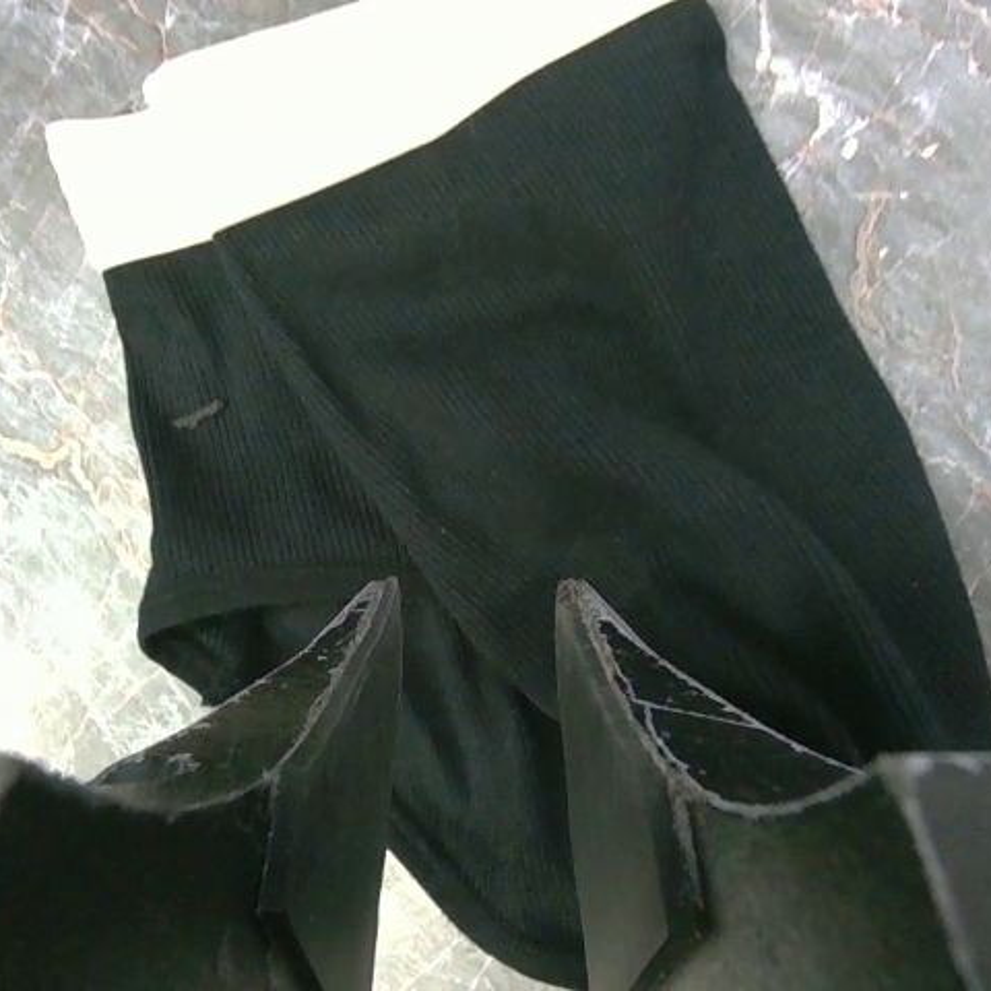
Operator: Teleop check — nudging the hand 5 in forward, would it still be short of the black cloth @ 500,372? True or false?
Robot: False
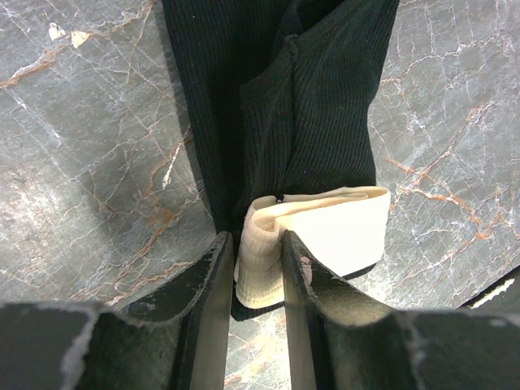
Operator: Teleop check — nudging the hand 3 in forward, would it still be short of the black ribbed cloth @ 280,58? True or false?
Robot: False
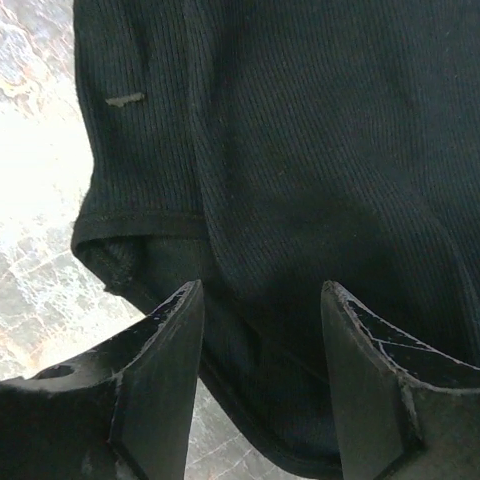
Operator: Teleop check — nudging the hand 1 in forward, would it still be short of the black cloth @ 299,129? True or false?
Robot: True
